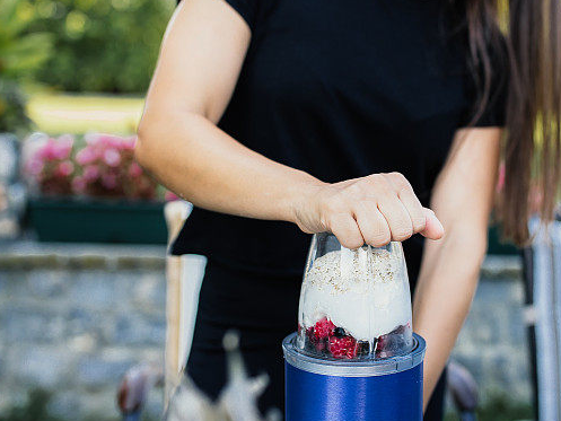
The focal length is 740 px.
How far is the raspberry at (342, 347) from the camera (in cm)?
69.1
